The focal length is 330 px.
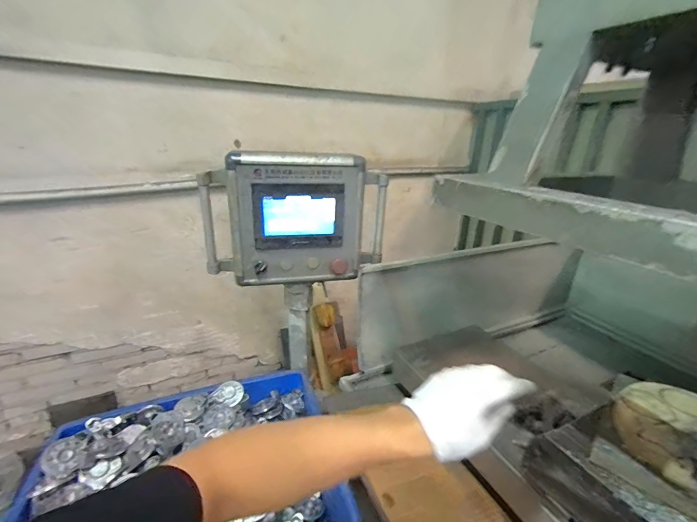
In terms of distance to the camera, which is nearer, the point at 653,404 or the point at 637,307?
the point at 653,404

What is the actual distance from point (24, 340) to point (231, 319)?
0.727 meters

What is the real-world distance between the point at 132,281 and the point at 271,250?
2.891 feet

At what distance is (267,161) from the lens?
66.4cm

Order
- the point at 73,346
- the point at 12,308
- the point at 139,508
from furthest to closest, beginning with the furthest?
1. the point at 73,346
2. the point at 12,308
3. the point at 139,508

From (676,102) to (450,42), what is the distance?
153.9 centimetres

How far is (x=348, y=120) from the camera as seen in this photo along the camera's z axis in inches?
58.83

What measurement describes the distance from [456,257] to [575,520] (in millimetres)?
547

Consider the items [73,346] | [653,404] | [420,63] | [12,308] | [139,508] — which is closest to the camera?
[139,508]

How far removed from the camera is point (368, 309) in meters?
0.776

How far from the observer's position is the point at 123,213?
1.202 metres

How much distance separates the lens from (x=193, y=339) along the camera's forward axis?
1.516 metres

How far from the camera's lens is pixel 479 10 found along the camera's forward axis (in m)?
1.625

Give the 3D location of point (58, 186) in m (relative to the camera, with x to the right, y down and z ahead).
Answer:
(-0.920, -0.238, 1.050)

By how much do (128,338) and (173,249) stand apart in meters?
0.432

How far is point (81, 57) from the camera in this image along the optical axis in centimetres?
86.0

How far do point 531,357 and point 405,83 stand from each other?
57.75 inches

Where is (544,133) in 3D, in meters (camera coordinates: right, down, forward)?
(0.201, -0.131, 0.340)

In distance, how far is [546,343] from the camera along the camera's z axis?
3.267 ft

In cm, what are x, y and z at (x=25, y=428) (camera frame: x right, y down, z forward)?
(-130.6, 67.9, 133.8)

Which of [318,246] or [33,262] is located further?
[33,262]

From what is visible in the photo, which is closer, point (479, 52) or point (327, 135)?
point (327, 135)

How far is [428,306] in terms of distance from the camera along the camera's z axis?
874 millimetres
